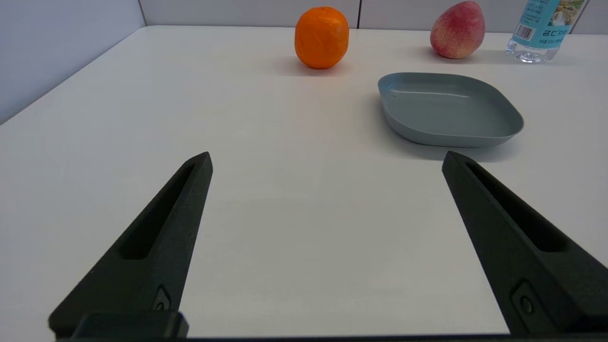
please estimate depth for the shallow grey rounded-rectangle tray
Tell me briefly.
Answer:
Somewhere near 13.5 inches.
